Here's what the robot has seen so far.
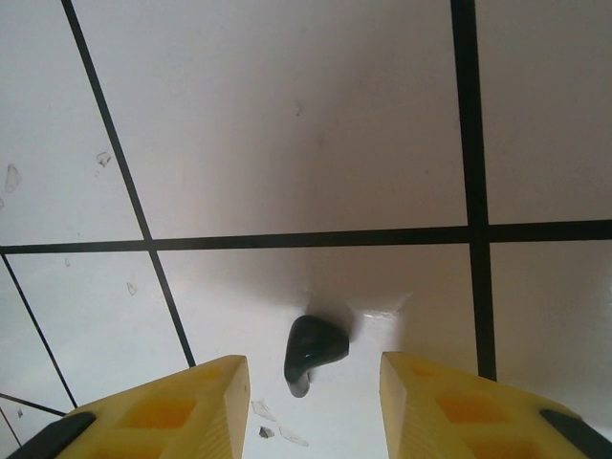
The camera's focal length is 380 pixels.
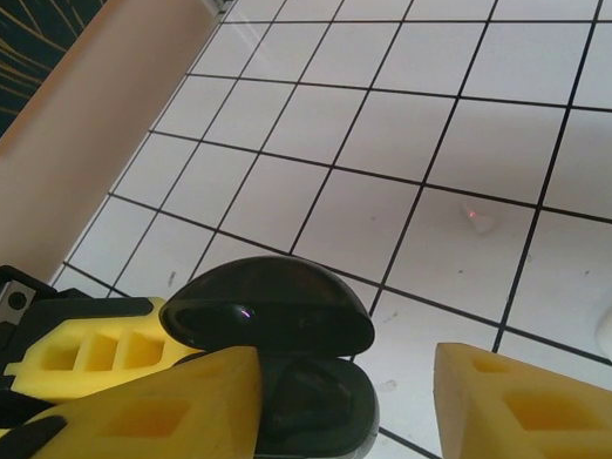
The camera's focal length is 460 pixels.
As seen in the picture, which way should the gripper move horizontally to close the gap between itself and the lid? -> Left
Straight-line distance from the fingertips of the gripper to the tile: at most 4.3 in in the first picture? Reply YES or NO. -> YES
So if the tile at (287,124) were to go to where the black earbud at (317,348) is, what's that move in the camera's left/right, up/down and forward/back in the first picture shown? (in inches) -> 0 in right / 2 in down / 0 in forward
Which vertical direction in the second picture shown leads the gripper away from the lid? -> Down
